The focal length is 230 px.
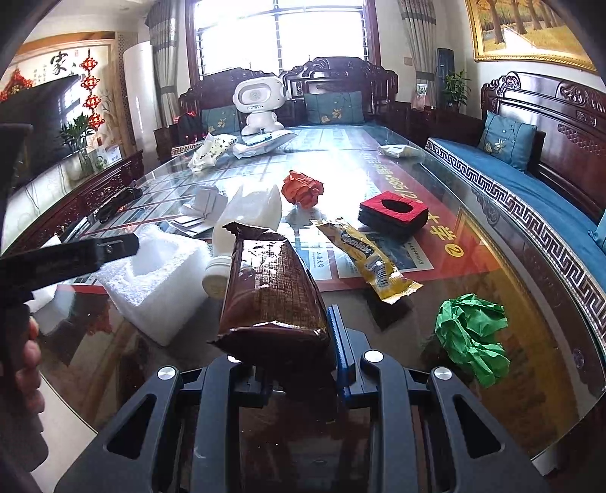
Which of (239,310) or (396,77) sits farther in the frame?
(396,77)

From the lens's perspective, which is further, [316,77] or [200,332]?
[316,77]

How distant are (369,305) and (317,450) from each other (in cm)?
11.7

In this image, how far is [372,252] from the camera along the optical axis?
0.609ft

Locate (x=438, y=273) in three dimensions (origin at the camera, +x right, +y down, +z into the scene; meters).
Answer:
(0.133, 0.018, 0.198)

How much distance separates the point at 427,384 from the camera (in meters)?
0.064

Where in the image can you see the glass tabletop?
[492, 288]

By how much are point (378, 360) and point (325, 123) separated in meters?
2.112

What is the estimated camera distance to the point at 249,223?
0.192 meters

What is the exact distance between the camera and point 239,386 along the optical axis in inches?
2.63

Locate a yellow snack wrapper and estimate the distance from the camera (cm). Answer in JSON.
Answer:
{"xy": [369, 260], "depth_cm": 18.3}

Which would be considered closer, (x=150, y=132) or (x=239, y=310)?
(x=239, y=310)

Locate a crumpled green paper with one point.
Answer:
[472, 334]

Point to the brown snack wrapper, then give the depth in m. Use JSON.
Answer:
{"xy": [271, 292], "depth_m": 0.075}

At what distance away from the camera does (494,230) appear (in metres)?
0.249

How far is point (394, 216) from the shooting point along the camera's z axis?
0.229m

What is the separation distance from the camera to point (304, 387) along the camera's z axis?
0.084m

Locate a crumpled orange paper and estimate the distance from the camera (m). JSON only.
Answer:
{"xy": [303, 189], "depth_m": 0.293}

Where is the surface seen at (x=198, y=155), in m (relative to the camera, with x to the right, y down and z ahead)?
(-0.279, -0.269, 0.546)

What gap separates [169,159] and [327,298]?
84.11 inches

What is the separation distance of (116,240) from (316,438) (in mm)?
185

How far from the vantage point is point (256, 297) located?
7.2 cm
